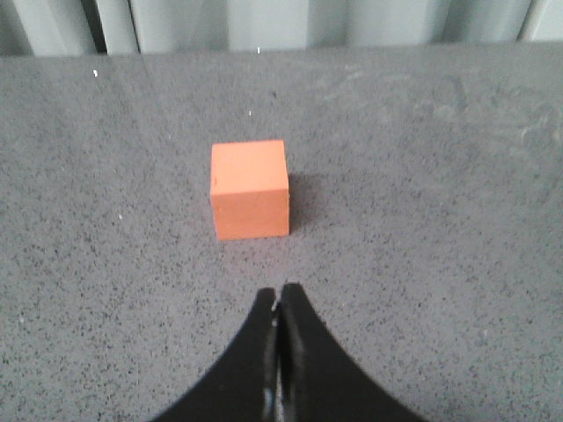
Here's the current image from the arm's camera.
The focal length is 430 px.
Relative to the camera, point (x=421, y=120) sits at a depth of 48.1 centimetres.
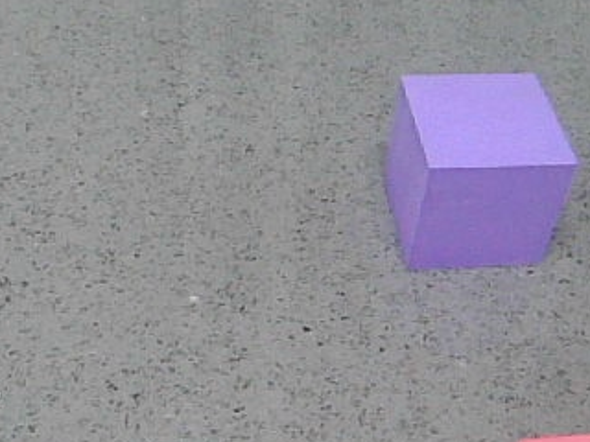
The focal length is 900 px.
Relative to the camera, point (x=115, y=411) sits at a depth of 33.4 centimetres.
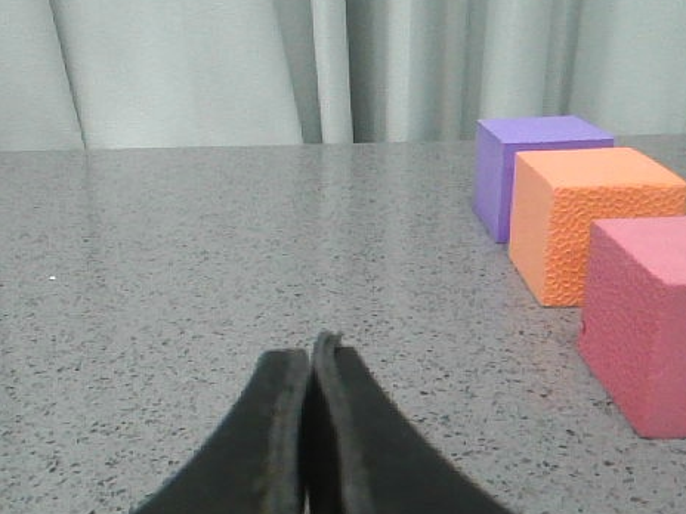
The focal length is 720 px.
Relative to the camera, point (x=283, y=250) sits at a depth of 42.0 centimetres.
